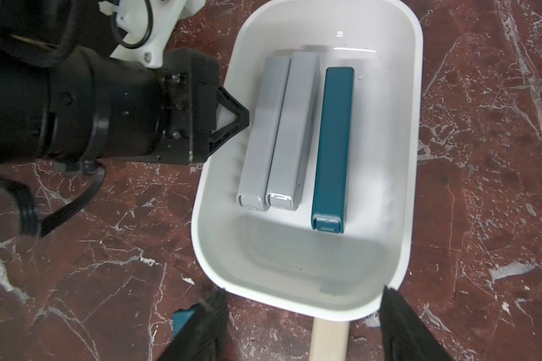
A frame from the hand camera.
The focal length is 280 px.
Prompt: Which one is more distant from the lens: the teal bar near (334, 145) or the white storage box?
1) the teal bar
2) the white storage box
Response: 1

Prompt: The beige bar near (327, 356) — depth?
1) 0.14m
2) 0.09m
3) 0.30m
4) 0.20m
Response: 4

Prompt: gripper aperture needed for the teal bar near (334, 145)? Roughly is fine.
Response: 0.03m

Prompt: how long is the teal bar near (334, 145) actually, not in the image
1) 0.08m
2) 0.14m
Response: 2

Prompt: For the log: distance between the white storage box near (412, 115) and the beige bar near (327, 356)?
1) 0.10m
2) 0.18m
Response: 2

